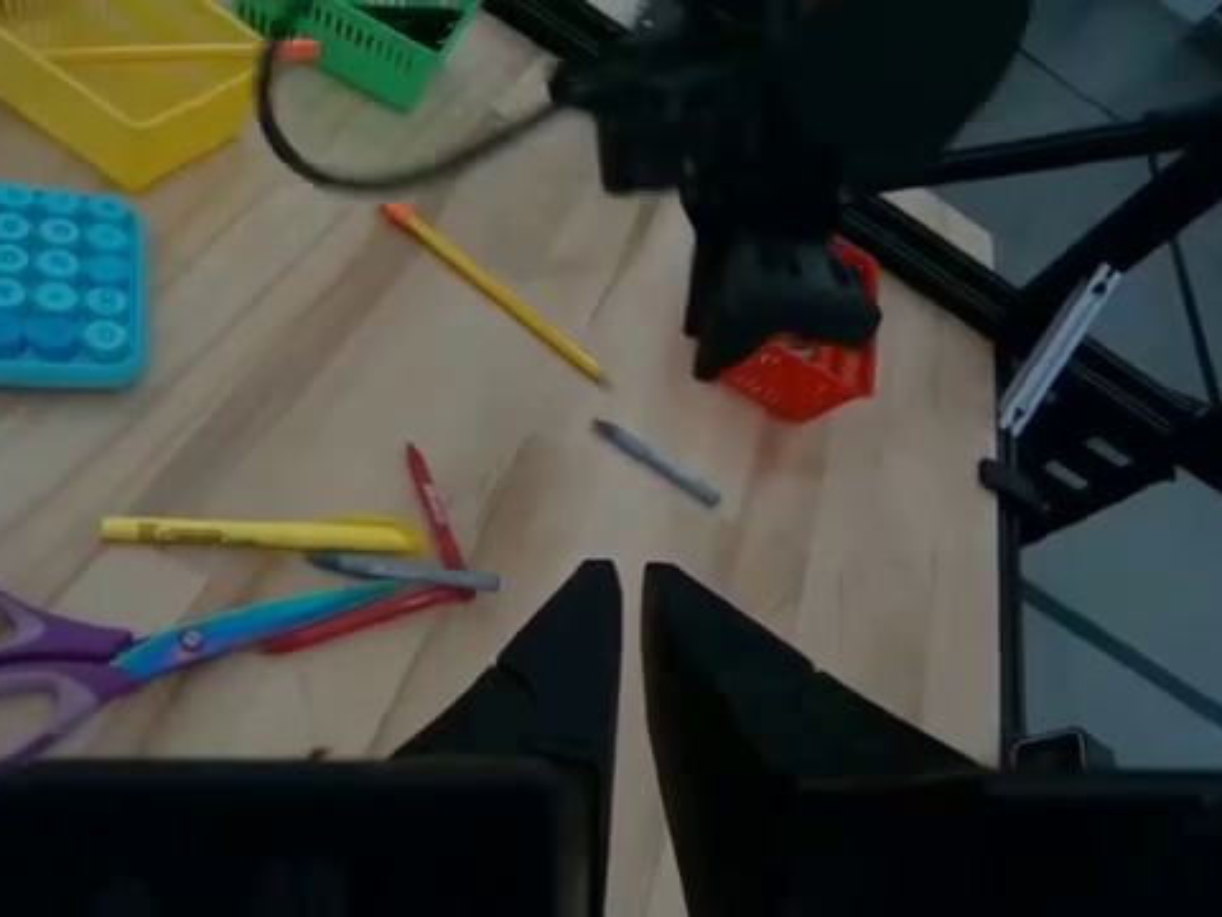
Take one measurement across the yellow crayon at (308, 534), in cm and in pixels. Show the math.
Real size ≈ 13.5 cm
Opposite edges: (100, 532), (421, 536)
Apparent size = sqrt((421 - 100)^2 + (536 - 532)^2) = 321 px
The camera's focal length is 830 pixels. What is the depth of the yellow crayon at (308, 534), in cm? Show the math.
Depth = focal length * real size / apparent size = 830 * 13.5 / 321 = 34.9 cm
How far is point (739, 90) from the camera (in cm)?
29.3
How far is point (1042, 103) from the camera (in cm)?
371.0
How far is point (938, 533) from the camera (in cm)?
57.0
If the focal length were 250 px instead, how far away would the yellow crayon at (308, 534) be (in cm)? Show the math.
Depth = focal length * real size / apparent size = 250 * 13.5 / 321 = 10.5 cm
